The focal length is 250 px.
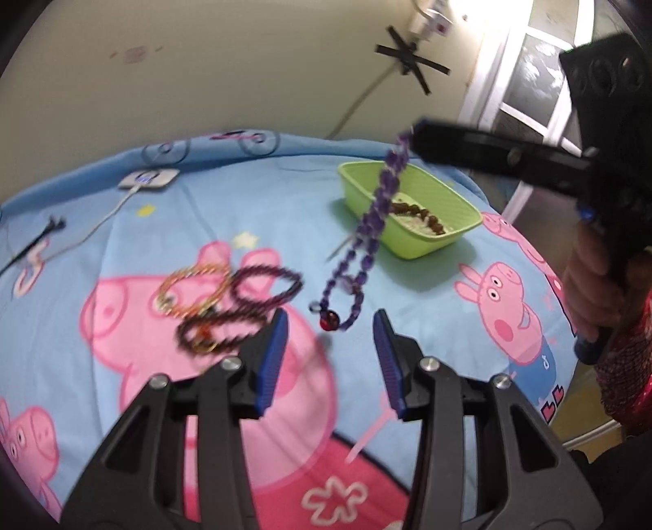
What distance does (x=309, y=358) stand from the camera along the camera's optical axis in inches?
7.19

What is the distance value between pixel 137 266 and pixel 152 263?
0.70 inches

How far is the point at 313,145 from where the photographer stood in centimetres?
40.7

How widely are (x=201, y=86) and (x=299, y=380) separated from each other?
404mm

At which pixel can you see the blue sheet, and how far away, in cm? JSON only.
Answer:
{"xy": [253, 203], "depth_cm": 30.5}

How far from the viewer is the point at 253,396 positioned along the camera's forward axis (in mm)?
66

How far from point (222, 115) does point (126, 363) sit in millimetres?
368

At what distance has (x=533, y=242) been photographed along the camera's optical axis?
48.3 centimetres

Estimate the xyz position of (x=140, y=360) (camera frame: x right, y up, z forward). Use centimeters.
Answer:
(-14.6, -7.8, 14.2)

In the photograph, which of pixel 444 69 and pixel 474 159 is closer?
pixel 474 159

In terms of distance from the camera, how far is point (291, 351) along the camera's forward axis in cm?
18.4

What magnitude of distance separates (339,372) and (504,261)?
1.075 feet

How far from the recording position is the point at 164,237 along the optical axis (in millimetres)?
234

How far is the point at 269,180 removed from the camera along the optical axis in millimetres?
352

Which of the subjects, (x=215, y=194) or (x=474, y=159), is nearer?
(x=474, y=159)

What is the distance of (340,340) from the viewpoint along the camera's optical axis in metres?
0.199

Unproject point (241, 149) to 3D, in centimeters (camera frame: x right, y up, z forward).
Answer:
(-13.9, 17.4, 35.6)

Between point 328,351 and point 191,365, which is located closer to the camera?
point 191,365
